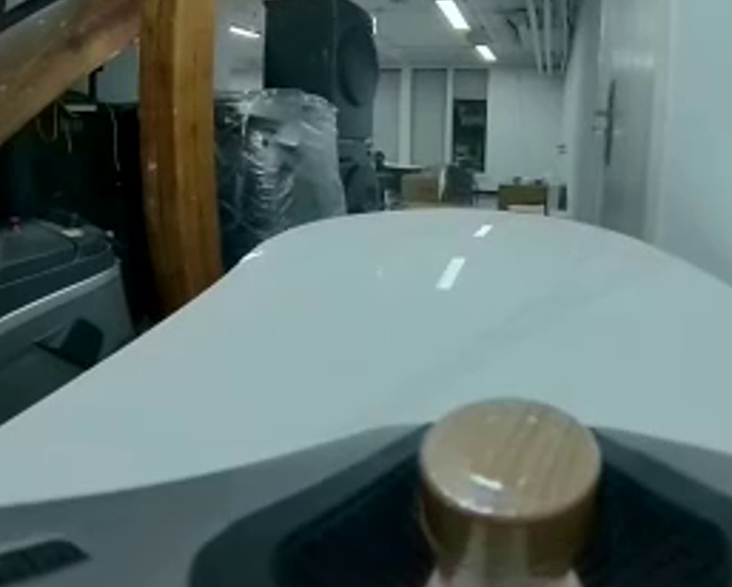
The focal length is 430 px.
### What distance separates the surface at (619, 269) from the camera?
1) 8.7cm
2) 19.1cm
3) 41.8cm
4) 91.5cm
3)

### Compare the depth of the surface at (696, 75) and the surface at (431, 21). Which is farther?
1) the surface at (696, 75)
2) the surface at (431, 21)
2)

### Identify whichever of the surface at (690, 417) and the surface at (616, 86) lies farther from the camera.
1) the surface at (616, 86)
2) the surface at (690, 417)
1)

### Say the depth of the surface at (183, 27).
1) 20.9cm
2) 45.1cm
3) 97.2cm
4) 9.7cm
3)

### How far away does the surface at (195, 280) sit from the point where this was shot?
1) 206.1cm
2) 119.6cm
2)

